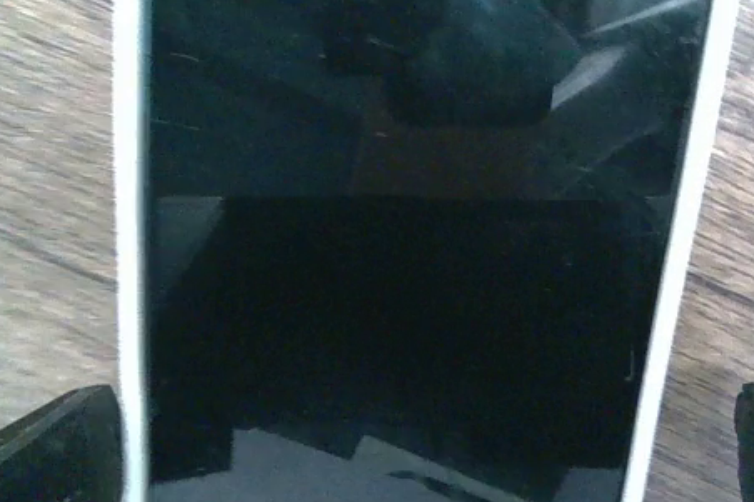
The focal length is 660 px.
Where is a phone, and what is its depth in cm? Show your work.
Position in the image: (426, 17)
Edge pixels: (117, 183), (703, 183)
Apparent span = 703 - 117 = 586 px
Actual span ≈ 7.6 cm
Depth = focal length * actual span / apparent span = 660 * 7.6 / 586 = 8.6 cm
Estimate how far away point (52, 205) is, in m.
0.098
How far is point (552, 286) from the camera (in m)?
0.088
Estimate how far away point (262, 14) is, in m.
0.081
